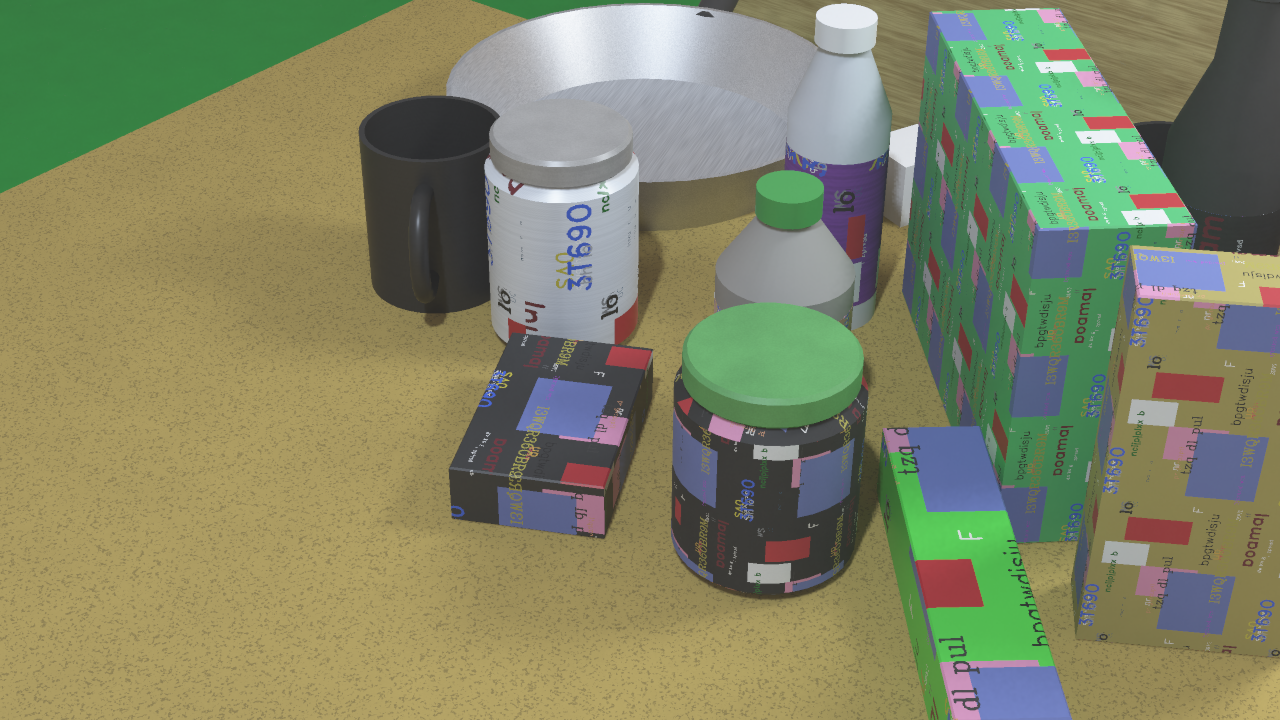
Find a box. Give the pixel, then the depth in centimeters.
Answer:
(1027, 246), 77.9 centimeters

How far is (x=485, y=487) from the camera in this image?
0.853 meters

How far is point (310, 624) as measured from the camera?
2.655 feet

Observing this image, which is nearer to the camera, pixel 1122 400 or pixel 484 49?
pixel 1122 400

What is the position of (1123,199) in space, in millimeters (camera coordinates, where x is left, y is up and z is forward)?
(-199, 66, 782)

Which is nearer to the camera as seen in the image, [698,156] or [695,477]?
[695,477]

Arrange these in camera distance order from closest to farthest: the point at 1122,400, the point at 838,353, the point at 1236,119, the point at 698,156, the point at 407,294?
the point at 1122,400, the point at 838,353, the point at 1236,119, the point at 407,294, the point at 698,156

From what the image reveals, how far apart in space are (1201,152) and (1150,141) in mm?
155

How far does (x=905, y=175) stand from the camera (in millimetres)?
1069

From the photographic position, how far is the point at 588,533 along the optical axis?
2.809 ft

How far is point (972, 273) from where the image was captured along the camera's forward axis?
87.3cm

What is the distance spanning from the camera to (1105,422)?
76.5cm

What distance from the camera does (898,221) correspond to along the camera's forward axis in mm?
1088

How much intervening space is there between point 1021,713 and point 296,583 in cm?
31.8

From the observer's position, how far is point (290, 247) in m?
1.066

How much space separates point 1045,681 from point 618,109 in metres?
0.575

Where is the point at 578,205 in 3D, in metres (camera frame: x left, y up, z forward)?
(0.030, 0.075, 0.917)

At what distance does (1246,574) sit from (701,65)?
22.63 inches

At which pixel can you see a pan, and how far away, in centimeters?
[667,88], 122.5 centimeters
